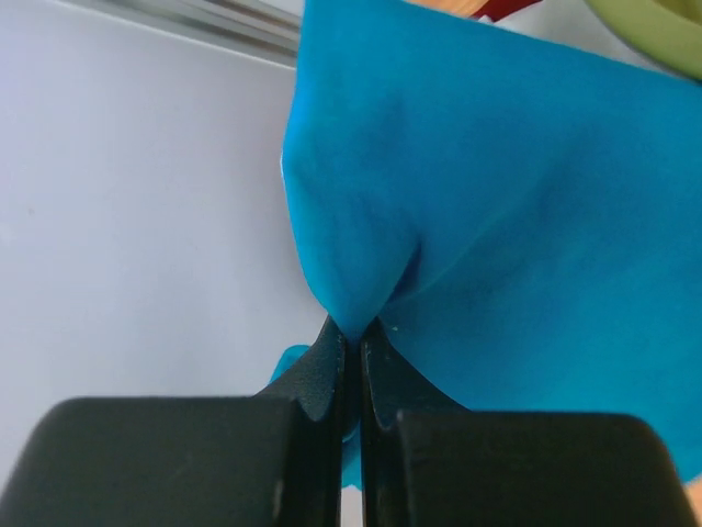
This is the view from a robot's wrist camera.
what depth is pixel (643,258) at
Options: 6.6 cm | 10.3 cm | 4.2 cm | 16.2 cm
16.2 cm
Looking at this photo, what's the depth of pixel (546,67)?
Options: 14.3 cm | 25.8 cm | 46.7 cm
14.3 cm
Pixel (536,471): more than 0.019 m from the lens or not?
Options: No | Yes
Yes
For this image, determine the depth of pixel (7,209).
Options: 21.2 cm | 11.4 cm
21.2 cm
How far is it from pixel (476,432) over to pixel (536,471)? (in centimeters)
0.5 cm.
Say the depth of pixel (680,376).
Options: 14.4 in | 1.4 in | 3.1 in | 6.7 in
6.7 in
